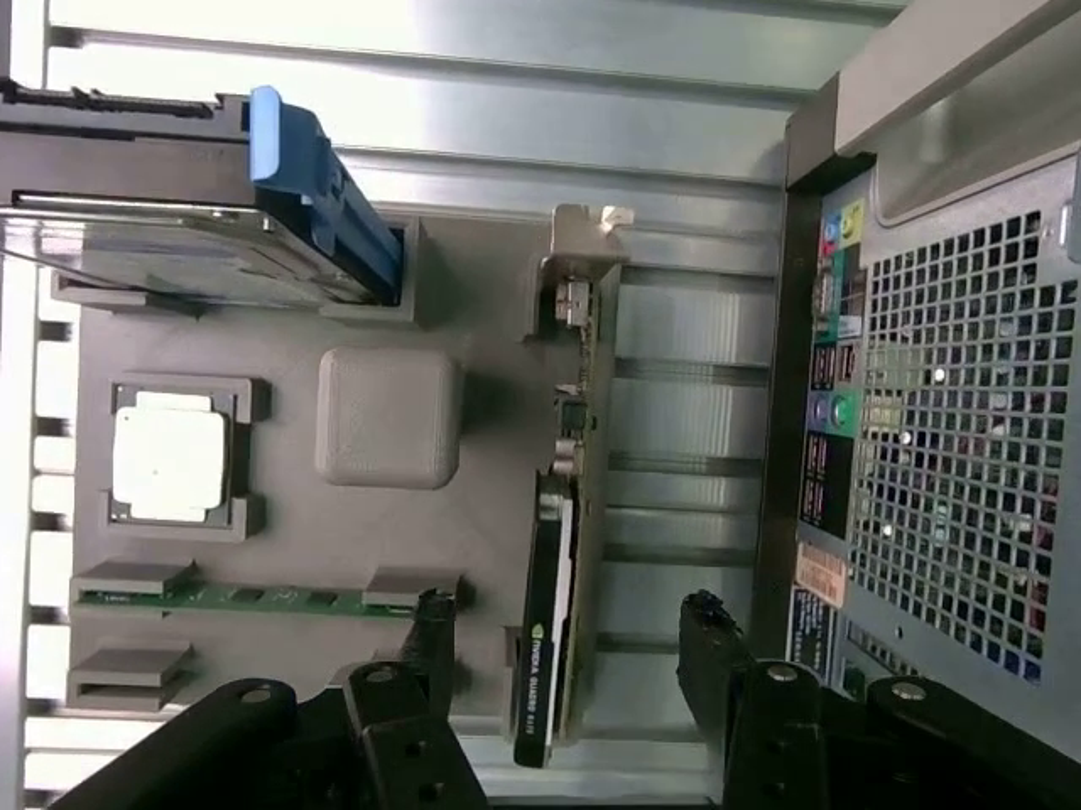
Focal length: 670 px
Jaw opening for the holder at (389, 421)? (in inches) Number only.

1.2

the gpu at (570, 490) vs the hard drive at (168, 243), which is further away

gpu

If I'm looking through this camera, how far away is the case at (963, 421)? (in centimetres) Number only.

18.1

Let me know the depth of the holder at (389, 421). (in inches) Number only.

5.3

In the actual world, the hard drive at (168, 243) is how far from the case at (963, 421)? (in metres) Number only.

0.207

